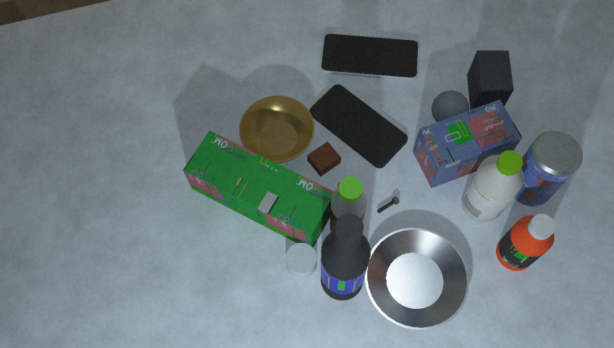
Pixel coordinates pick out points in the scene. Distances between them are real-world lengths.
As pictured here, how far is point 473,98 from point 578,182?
0.20m

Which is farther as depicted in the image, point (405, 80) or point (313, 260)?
point (405, 80)

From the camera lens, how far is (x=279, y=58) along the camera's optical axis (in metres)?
1.01

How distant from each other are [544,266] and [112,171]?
653mm

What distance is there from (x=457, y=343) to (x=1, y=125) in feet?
2.52

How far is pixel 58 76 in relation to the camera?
1.00 metres

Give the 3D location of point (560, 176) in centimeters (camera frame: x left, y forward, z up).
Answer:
(-33.0, 79.3, -0.3)

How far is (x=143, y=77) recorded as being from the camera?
1.00 m

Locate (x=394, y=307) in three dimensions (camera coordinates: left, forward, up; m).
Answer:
(-0.121, 0.833, -0.182)

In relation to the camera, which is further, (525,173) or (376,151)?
(376,151)

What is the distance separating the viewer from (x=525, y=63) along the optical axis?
99.9 cm

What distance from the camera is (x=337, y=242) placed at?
2.211 ft

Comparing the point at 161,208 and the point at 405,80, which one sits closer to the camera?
the point at 161,208

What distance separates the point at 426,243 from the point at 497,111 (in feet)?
0.71

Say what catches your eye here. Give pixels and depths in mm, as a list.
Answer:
- box [464,142]: 858 mm

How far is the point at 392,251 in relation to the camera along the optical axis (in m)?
0.86

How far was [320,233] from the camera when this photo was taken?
881 millimetres

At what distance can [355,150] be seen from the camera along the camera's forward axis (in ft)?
3.07
